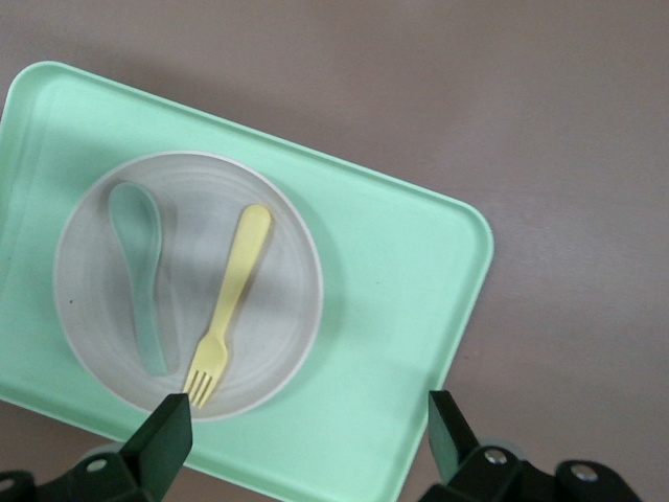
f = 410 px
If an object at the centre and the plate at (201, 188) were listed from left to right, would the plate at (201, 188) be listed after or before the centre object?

Before

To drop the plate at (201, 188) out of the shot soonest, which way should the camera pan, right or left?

Right

